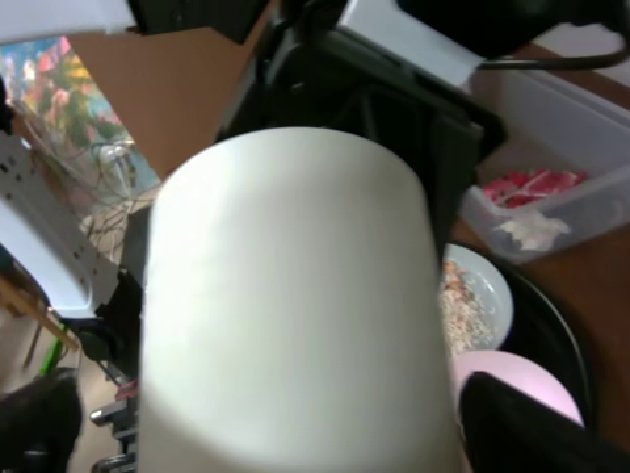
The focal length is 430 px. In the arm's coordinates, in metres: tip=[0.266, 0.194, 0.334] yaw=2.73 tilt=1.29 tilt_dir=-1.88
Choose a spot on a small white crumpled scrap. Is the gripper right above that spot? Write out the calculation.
Small white crumpled scrap: at (529, 231)
Where the gripper would land: (270, 392)
Error right in the image ≈ 0.185 m
Error up in the image ≈ 0.290 m
Image right, in the arm's axes = (cos(yaw), sin(yaw)) = (cos(2.73), sin(2.73)) = (-0.916, 0.400)
Image up, in the arm's axes = (-sin(yaw), cos(yaw)) = (-0.400, -0.916)
Move = error right * image right + error up * image up = 0.185 * (-0.916, 0.400) + 0.290 * (-0.400, -0.916) = (-0.285, -0.192) m
Goal = tip + move = (0.266, 0.194) + (-0.285, -0.192) = (-0.019, 0.002) m
Length of the move = sqrt((-0.285)^2 + (-0.192)^2) = 0.344 m
Lined up (within 0.02 m)? 0.344 >= 0.02, so no
